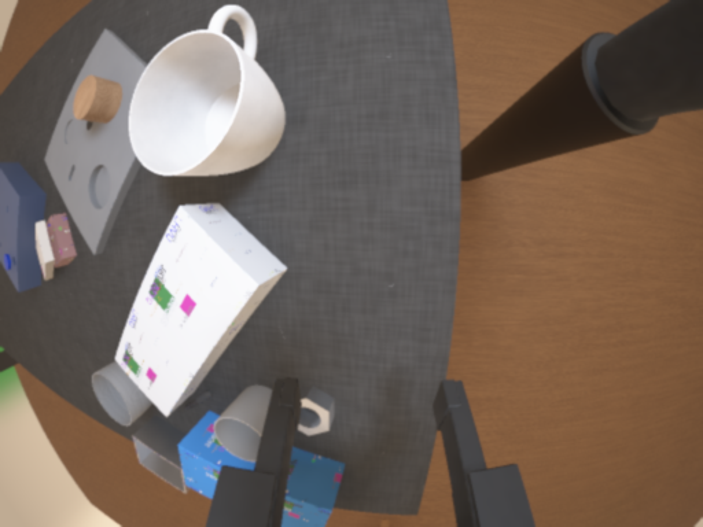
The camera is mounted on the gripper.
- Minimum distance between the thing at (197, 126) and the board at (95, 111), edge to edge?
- Roughly 39 mm.
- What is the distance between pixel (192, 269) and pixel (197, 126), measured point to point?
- Roughly 120 mm.
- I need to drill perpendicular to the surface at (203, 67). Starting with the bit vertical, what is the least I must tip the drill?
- Roughly 84°.
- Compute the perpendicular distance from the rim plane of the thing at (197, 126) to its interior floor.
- Roughly 78 mm.
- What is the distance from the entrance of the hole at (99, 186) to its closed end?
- Roughly 10 mm.
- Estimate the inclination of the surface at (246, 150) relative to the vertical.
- Roughly 4°.
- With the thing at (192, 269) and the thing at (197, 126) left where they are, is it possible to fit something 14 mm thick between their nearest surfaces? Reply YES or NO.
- YES.
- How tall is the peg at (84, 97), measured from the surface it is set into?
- Roughly 37 mm.
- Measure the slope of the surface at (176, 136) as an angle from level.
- Roughly 83°.
